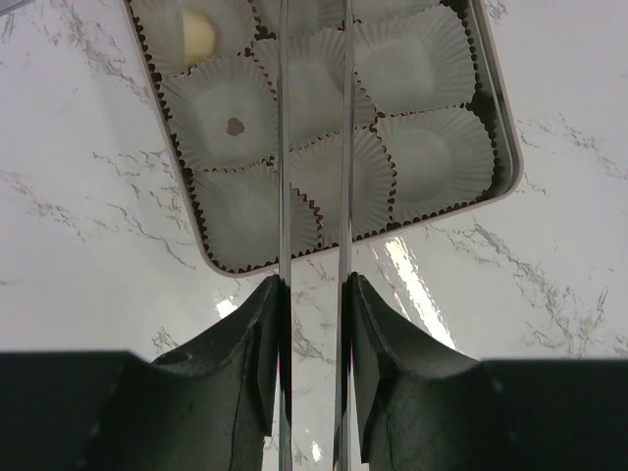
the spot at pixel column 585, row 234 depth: 274 mm
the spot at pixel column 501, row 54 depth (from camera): 261 mm
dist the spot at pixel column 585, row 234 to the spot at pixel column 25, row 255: 383 mm
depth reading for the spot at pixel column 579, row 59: 265 mm
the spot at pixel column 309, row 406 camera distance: 267 mm
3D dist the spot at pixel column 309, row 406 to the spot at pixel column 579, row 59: 306 mm
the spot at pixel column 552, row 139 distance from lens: 267 mm
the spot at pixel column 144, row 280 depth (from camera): 253 mm
